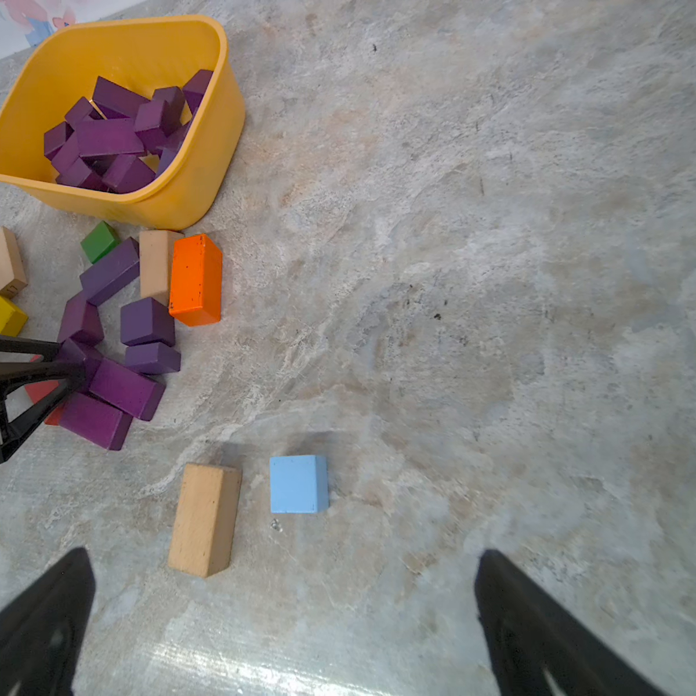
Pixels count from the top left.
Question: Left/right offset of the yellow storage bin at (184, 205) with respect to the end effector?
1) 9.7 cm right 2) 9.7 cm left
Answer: 2

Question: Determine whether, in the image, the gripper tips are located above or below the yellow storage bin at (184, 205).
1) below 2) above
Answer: 1

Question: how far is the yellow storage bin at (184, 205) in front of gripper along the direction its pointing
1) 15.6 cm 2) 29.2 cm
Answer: 2

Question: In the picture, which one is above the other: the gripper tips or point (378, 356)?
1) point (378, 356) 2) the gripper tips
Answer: 1

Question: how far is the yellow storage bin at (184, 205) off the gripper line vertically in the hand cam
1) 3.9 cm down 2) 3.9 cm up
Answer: 2

